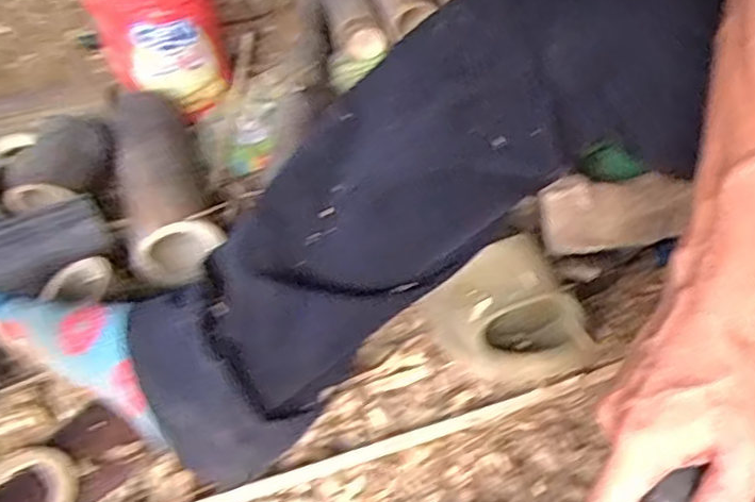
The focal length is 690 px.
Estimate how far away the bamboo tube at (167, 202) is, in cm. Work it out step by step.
Edges: (150, 91), (184, 285)
True span ≈ 19.9 cm
Span in pixels = √((184 - 150)² + (285 - 91)²) = 197 px
Distance from the camera = focal length · true span / span in pixels = 690 · 19.9 / 197 = 69.7 cm
